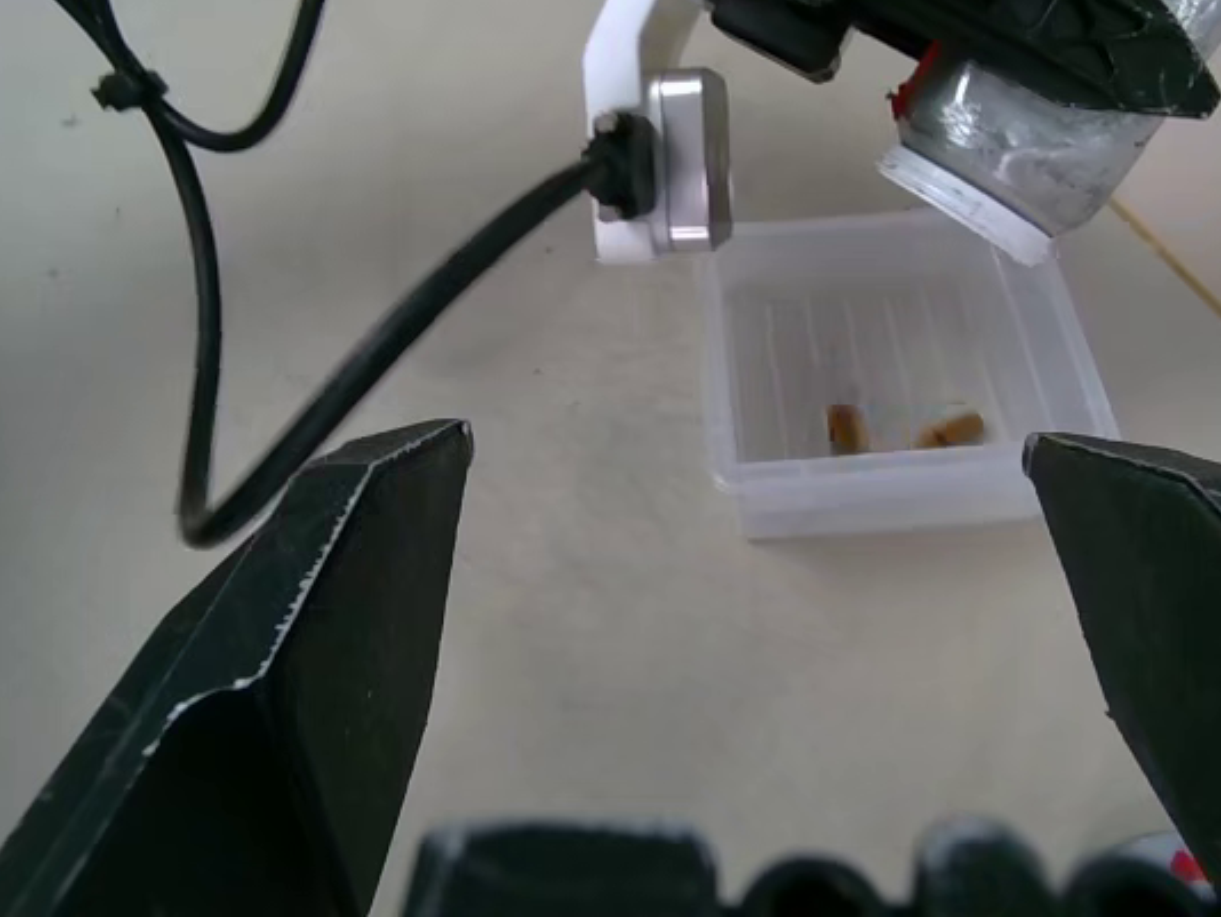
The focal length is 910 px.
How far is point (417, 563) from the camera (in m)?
0.084
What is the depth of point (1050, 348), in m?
0.273
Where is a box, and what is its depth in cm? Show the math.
Pixel: (897, 316)
Edge pixels: (705, 387), (1092, 356)
Span in the image = √((1092 - 705)² + (387 - 356)²) = 388 px
Physical span ≈ 11.5 cm
Distance from the camera = focal length · physical span / span in the image = 910 · 11.5 / 388 = 27.0 cm
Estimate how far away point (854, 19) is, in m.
0.179
